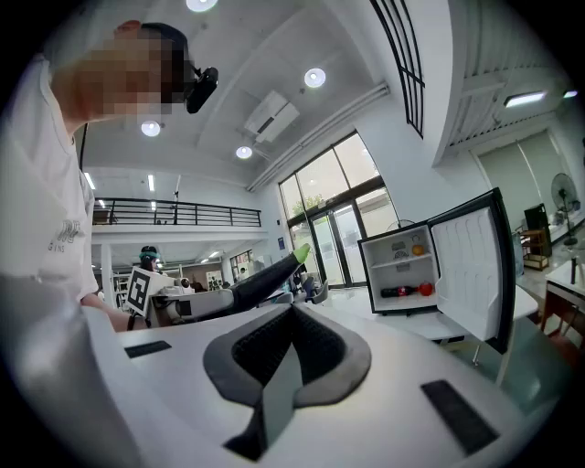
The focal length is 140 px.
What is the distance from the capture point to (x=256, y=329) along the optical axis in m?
0.067

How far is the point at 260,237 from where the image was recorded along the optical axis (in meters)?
5.305

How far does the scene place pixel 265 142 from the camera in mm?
4198

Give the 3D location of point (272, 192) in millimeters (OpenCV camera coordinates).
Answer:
(-801, -1621, 5231)

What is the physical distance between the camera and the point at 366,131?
9.754 ft

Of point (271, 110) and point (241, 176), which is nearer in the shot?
point (271, 110)

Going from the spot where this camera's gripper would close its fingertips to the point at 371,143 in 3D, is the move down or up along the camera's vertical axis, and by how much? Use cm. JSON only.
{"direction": "up", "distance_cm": 240.1}

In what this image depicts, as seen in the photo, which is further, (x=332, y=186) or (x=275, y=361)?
(x=332, y=186)

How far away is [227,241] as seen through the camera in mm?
4936

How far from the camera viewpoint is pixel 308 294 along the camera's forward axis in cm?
233.9

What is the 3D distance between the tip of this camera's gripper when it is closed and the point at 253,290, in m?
0.082

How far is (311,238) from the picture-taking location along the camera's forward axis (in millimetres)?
4511

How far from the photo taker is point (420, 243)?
2.211 ft

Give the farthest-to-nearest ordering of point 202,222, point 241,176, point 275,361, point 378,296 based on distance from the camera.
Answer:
point 241,176 → point 202,222 → point 378,296 → point 275,361

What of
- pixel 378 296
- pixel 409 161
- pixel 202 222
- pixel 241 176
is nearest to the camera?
pixel 378 296

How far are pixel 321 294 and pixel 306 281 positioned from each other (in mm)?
660

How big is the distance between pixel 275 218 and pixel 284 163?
2016mm

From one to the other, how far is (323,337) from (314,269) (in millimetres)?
4535

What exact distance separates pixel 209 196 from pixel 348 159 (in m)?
4.705

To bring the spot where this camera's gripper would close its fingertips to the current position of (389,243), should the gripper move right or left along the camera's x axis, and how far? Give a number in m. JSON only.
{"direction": "right", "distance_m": 0.651}

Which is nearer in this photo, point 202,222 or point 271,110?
point 271,110

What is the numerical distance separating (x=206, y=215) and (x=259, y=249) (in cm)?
254.5

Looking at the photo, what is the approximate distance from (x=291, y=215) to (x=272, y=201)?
923mm

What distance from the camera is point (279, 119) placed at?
321.1cm

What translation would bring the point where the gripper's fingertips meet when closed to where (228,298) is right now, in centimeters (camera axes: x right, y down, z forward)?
(-7.4, 2.7, 4.6)

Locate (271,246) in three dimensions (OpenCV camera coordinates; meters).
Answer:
(-0.863, 0.483, 5.270)

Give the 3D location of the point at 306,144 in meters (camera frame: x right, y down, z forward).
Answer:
(0.424, -2.846, 3.956)
